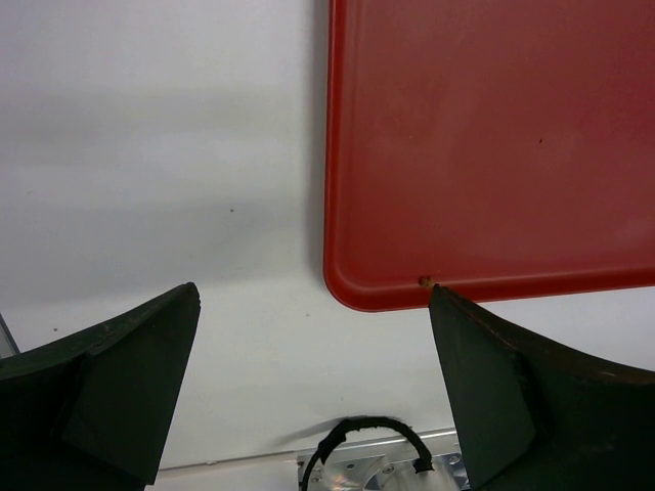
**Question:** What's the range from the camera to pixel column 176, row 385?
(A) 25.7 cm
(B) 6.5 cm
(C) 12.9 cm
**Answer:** (C)

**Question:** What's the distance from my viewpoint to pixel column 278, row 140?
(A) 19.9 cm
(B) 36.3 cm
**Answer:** (A)

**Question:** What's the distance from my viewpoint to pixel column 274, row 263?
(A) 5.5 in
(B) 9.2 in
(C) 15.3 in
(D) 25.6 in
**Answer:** (B)

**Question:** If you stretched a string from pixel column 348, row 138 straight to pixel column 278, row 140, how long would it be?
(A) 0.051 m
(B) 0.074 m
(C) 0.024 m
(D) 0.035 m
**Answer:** (D)

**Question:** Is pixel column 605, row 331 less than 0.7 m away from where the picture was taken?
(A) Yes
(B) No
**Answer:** (A)

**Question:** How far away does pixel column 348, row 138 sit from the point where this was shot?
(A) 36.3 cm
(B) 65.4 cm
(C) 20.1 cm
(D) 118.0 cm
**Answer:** (C)

